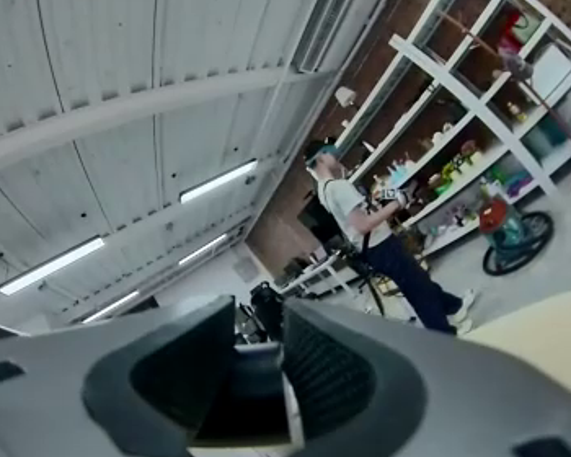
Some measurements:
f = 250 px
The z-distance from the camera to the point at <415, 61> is 1.76 m.
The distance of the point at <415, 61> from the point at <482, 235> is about 1.87 m.
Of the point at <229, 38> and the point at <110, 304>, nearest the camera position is the point at <229, 38>.
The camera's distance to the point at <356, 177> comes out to 3.07 m.
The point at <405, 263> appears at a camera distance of 1.44 m.
